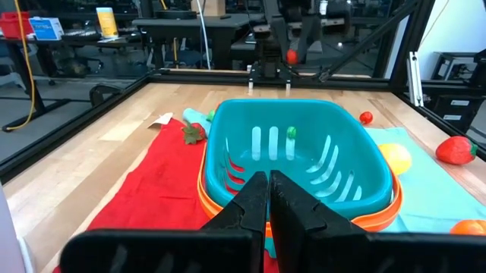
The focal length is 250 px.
To move the strawberry located at (456,150) toward the frame edge it is already nearest, should the wrist yaw right or left?
Left
If the arm reached for the image centre instead of the red cloth located at (154,203), which way would it be off from the red cloth located at (154,203), right or left?
Right
Say someone nudges the red cloth located at (154,203) straight away from the middle of the picture. Would it slide right or left?
Left
